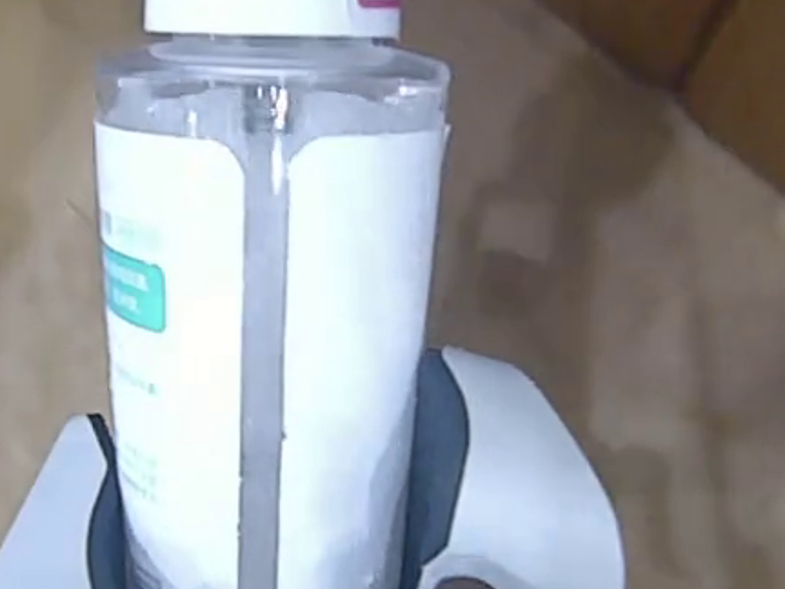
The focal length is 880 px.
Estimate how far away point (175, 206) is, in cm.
8.2
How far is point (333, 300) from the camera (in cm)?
8.5
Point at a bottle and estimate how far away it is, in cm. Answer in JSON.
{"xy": [273, 146], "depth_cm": 7.9}
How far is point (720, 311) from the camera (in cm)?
17.1
